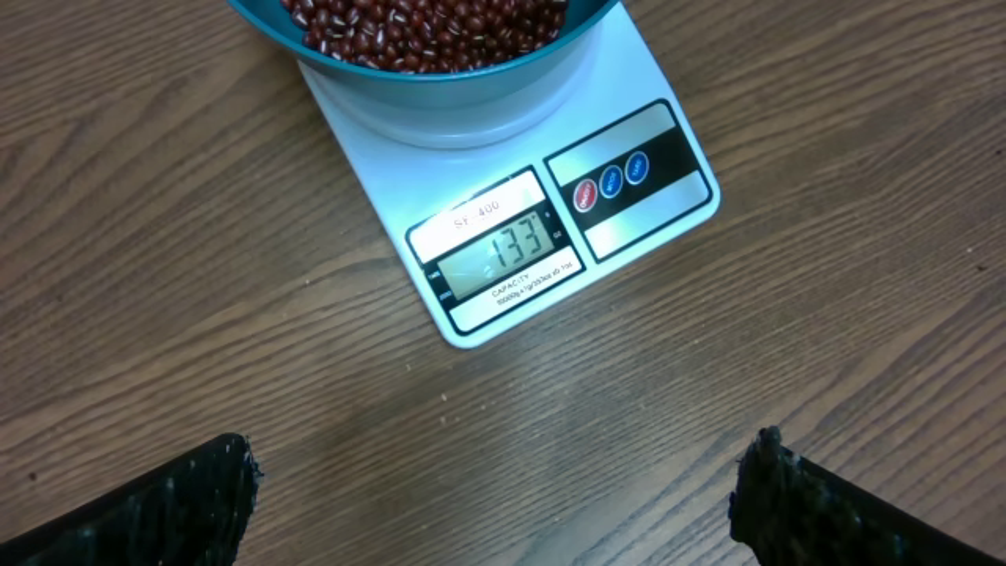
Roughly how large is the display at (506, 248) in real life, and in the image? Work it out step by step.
Physical size ~ 5.1 cm
Opposite edges: (447, 280), (545, 229)
Size in the image = sqrt((545 - 447)**2 + (280 - 229)**2) = 110 px
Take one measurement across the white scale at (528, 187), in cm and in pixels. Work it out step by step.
Physical size ~ 15.0 cm
Opposite edges: (378, 212), (656, 63)
Size in the image = sqrt((656 - 378)**2 + (212 - 63)**2) = 315 px
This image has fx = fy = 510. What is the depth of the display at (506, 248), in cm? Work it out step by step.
Depth = focal length * physical size / size in the image = 510 * 5.1 / 110 = 23.6 cm
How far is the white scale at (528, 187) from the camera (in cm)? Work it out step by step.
Depth = focal length * physical size / size in the image = 510 * 15.0 / 315 = 24.3 cm
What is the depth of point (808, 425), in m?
0.256
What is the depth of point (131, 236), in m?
0.246
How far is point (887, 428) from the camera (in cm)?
25.8
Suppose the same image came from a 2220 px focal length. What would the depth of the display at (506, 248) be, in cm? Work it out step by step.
Depth = focal length * physical size / size in the image = 2220 * 5.1 / 110 = 102.9 cm
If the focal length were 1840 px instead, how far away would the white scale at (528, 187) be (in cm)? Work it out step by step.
Depth = focal length * physical size / size in the image = 1840 * 15.0 / 315 = 87.6 cm
